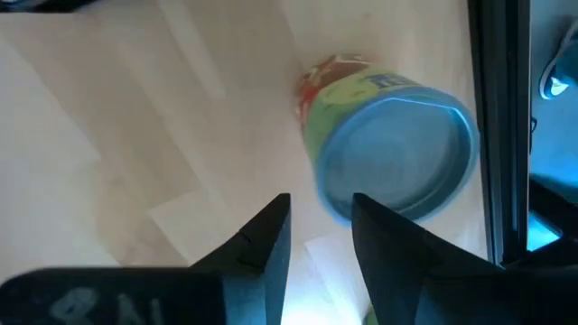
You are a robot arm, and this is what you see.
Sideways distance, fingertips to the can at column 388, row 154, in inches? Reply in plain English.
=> Measured left/right from the fingertips, the can at column 388, row 154 sits 1.3 inches right.
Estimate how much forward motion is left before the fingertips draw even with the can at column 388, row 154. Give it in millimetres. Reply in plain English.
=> Looking down the gripper's axis, the fingertips are behind the can at column 388, row 154 by 23 millimetres.
